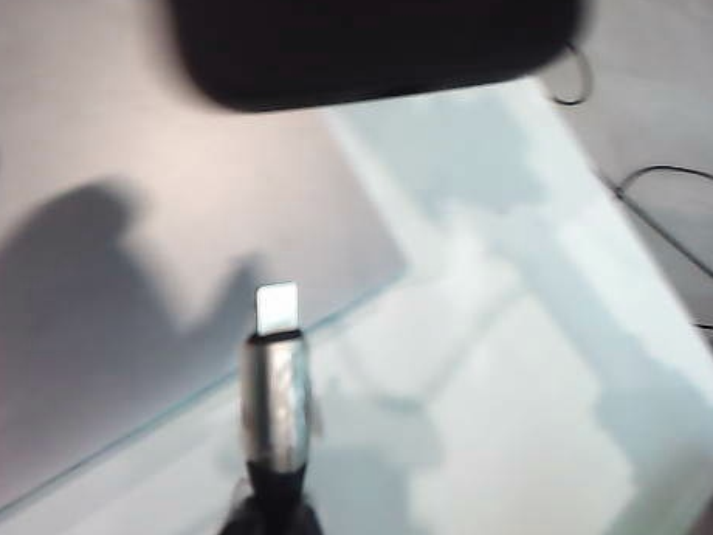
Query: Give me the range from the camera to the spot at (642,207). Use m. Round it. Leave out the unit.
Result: 1.68
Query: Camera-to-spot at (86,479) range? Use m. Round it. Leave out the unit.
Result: 0.24
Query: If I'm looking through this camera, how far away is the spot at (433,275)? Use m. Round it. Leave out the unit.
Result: 0.36
